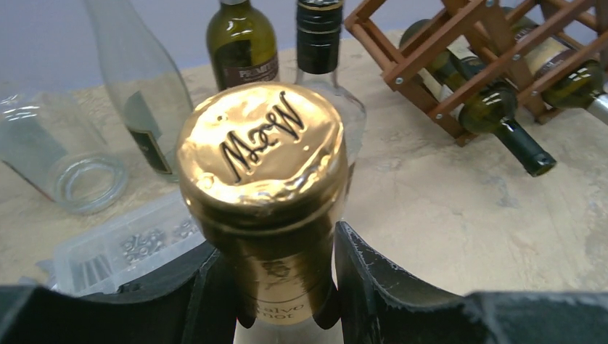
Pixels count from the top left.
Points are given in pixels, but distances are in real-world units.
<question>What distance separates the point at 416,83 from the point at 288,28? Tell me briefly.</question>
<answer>Somewhere around 0.373 m.</answer>
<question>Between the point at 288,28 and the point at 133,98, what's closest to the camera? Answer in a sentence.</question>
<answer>The point at 133,98 is closest.</answer>
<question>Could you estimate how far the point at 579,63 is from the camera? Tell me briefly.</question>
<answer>Maybe 0.408 m.</answer>
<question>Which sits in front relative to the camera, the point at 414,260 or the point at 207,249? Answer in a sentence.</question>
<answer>The point at 207,249 is nearer the lens.</answer>
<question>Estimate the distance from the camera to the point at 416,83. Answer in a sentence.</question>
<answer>It's 0.354 m away.</answer>
